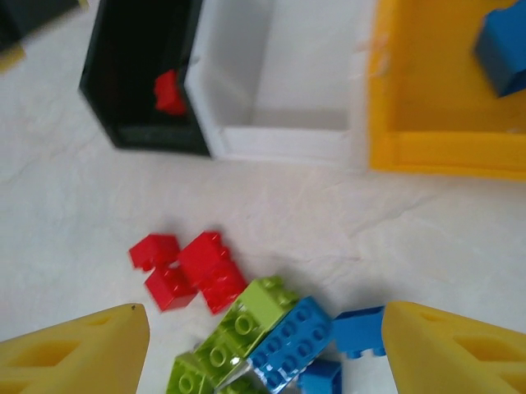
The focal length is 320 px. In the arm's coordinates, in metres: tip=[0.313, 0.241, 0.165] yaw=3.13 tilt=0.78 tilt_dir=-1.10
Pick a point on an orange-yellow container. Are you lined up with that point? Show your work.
Orange-yellow container: at (439, 121)
Where the gripper would land if it went straight down: (353, 288)
Gap right in the picture ~ 0.067 m
Gap up in the picture ~ 0.111 m
Picture right, in the arm's axes = (cos(yaw), sin(yaw)) = (cos(3.13), sin(3.13)) = (-1.000, 0.012)
Picture up, in the arm's axes = (-sin(yaw), cos(yaw)) = (-0.012, -1.000)
Move = gap right * picture right + gap up * picture up = 0.067 * (-1.000, 0.012) + 0.111 * (-0.012, -1.000) = (-0.068, -0.110) m
New position = tip + move = (0.313, 0.241) + (-0.068, -0.110) = (0.245, 0.131) m
Length of the move = sqrt((-0.068)**2 + (-0.110)**2) = 0.129 m
Lined up (within 0.02 m)? 0.129 >= 0.02, so no
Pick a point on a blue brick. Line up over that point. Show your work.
Blue brick: at (300, 336)
Where the gripper would land if it went straight down: (353, 288)
Gap right in the picture ~ -0.035 m
Gap up in the picture ~ -0.031 m
Picture right, in the arm's axes = (cos(yaw), sin(yaw)) = (cos(3.13), sin(3.13)) = (-1.000, 0.012)
Picture up, in the arm's axes = (-sin(yaw), cos(yaw)) = (-0.012, -1.000)
Move = gap right * picture right + gap up * picture up = -0.035 * (-1.000, 0.012) + (-0.031) * (-0.012, -1.000) = (0.035, 0.031) m
New position = tip + move = (0.313, 0.241) + (0.035, 0.031) = (0.348, 0.272) m
Length of the move = sqrt(0.035**2 + 0.031**2) = 0.047 m
Lined up before the move (within 0.02 m)? 0.047 >= 0.02, so no
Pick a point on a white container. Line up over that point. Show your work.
White container: at (276, 81)
Where the gripper would land if it went straight down: (353, 288)
Gap right in the picture ~ -0.051 m
Gap up in the picture ~ 0.172 m
Picture right, in the arm's axes = (cos(yaw), sin(yaw)) = (cos(3.13), sin(3.13)) = (-1.000, 0.012)
Picture up, in the arm's axes = (-sin(yaw), cos(yaw)) = (-0.012, -1.000)
Move = gap right * picture right + gap up * picture up = -0.051 * (-1.000, 0.012) + 0.172 * (-0.012, -1.000) = (0.049, -0.173) m
New position = tip + move = (0.313, 0.241) + (0.049, -0.173) = (0.362, 0.068) m
Length of the move = sqrt(0.049**2 + (-0.173)**2) = 0.180 m
Lined up before the move (within 0.02 m)? 0.180 >= 0.02, so no
